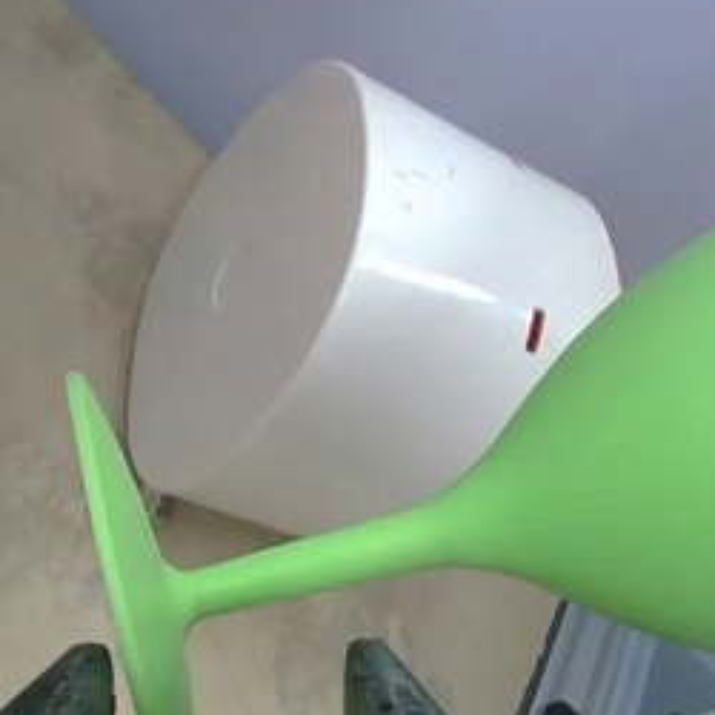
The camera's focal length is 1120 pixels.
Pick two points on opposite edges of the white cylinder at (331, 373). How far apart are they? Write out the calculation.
Physical span: about 22.3 cm
Endpoints: (250, 519), (465, 134)
Apparent span = sqrt((465 - 250)^2 + (519 - 134)^2) = 441 px
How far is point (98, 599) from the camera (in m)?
0.615
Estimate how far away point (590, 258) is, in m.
0.571
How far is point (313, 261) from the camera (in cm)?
51.2
